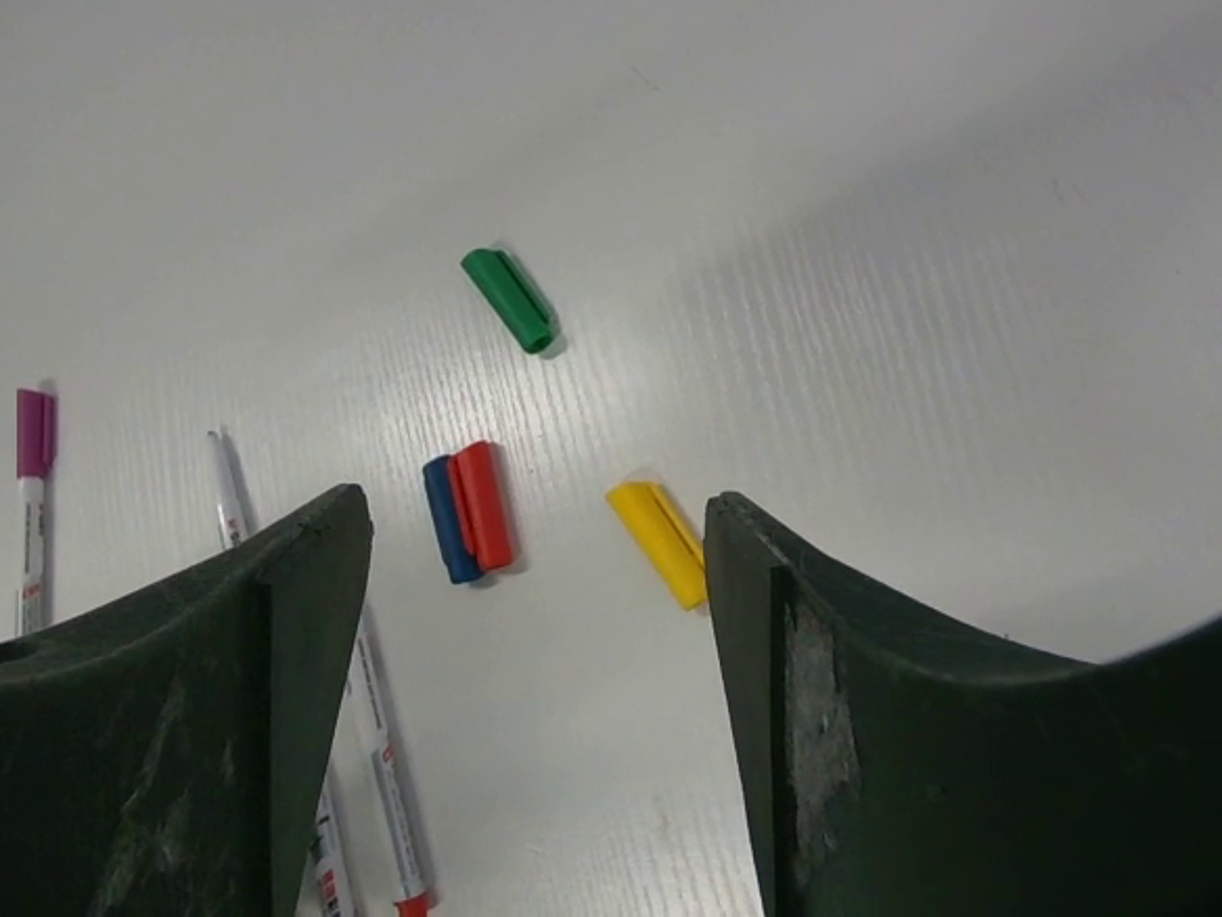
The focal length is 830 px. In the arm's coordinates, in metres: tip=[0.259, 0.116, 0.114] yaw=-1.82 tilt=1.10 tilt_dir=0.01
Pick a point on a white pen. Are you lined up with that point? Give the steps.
White pen: at (327, 874)
Going straight down, the gripper lands at: (714, 518)
Offset right in the image ≈ -0.131 m
Offset up in the image ≈ -0.117 m
Image right, in the arm's axes = (cos(yaw), sin(yaw)) = (cos(-1.82), sin(-1.82)) = (-0.247, -0.969)
Image up, in the arm's axes = (-sin(yaw), cos(yaw)) = (0.969, -0.247)
Move = offset right * image right + offset up * image up = -0.131 * (-0.247, -0.969) + (-0.117) * (0.969, -0.247) = (-0.081, 0.156) m
Target = tip + move = (0.259, 0.116) + (-0.081, 0.156) = (0.178, 0.272) m
Distance to move = sqrt((-0.081)^2 + 0.156^2) = 0.176 m
Lined up (within 0.02 m)? 0.176 >= 0.02, so no
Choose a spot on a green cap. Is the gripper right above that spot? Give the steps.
Green cap: at (499, 277)
Going straight down, the gripper lands at: (714, 518)
Offset right in the image ≈ -0.069 m
Offset up in the image ≈ 0.080 m
Image right, in the arm's axes = (cos(yaw), sin(yaw)) = (cos(-1.82), sin(-1.82)) = (-0.247, -0.969)
Image up, in the arm's axes = (-sin(yaw), cos(yaw)) = (0.969, -0.247)
Move = offset right * image right + offset up * image up = -0.069 * (-0.247, -0.969) + 0.080 * (0.969, -0.247) = (0.095, 0.047) m
Target = tip + move = (0.259, 0.116) + (0.095, 0.047) = (0.354, 0.163) m
Distance to move = sqrt(0.095^2 + 0.047^2) = 0.106 m
Lined up (within 0.02 m)? 0.106 >= 0.02, so no
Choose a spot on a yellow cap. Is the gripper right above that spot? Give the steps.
Yellow cap: at (643, 507)
Going straight down, the gripper lands at: (714, 518)
Offset right in the image ≈ -0.019 m
Offset up in the image ≈ 0.003 m
Image right, in the arm's axes = (cos(yaw), sin(yaw)) = (cos(-1.82), sin(-1.82)) = (-0.247, -0.969)
Image up, in the arm's axes = (-sin(yaw), cos(yaw)) = (0.969, -0.247)
Move = offset right * image right + offset up * image up = -0.019 * (-0.247, -0.969) + 0.003 * (0.969, -0.247) = (0.008, 0.018) m
Target = tip + move = (0.259, 0.116) + (0.008, 0.018) = (0.267, 0.134) m
Distance to move = sqrt(0.008^2 + 0.018^2) = 0.01970 m
Lined up (within 0.02 m)? 0.01970 < 0.02, so yes
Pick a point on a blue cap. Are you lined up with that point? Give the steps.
Blue cap: at (461, 566)
Going straight down, the gripper lands at: (714, 518)
Offset right in the image ≈ -0.081 m
Offset up in the image ≈ -0.015 m
Image right, in the arm's axes = (cos(yaw), sin(yaw)) = (cos(-1.82), sin(-1.82)) = (-0.247, -0.969)
Image up, in the arm's axes = (-sin(yaw), cos(yaw)) = (0.969, -0.247)
Move = offset right * image right + offset up * image up = -0.081 * (-0.247, -0.969) + (-0.015) * (0.969, -0.247) = (0.005, 0.082) m
Target = tip + move = (0.259, 0.116) + (0.005, 0.082) = (0.264, 0.198) m
Distance to move = sqrt(0.005^2 + 0.082^2) = 0.082 m
Lined up (within 0.02 m)? 0.082 >= 0.02, so no
